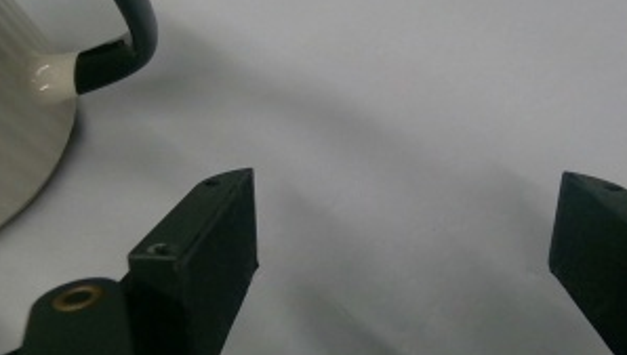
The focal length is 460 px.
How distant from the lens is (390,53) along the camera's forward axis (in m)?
0.15

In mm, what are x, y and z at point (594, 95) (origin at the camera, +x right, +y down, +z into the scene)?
(89, -26, 136)

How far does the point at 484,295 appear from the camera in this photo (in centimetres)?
11.3

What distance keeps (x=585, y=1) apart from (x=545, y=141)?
6.5 cm

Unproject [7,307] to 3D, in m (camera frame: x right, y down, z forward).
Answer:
(-0.078, 0.033, 0.127)

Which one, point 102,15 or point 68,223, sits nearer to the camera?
point 68,223

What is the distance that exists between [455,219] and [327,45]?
0.07 meters

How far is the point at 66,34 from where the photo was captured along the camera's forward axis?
167 millimetres

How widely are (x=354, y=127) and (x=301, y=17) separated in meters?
0.05

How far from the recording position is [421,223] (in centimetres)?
12.4

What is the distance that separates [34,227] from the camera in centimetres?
13.6

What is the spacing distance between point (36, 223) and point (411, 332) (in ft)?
0.35

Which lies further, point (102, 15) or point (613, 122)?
point (102, 15)

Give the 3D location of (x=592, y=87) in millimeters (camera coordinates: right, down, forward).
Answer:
(90, -29, 137)

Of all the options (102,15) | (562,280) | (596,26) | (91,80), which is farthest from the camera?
(102,15)

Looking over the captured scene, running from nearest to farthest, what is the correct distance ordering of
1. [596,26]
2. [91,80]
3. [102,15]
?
[91,80], [596,26], [102,15]

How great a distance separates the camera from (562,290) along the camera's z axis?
111 millimetres

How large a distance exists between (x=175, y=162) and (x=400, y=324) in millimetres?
80

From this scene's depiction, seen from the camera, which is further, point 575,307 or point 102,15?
point 102,15

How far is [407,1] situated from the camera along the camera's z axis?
0.16 meters

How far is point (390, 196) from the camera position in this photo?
0.421 feet

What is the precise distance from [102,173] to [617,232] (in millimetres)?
133

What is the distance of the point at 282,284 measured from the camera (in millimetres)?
121
